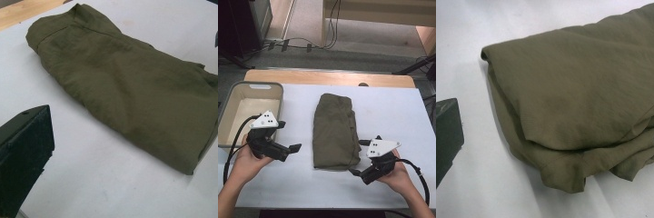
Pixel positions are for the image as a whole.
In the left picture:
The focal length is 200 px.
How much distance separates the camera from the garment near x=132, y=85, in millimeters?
260 mm
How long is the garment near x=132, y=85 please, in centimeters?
29.5 cm
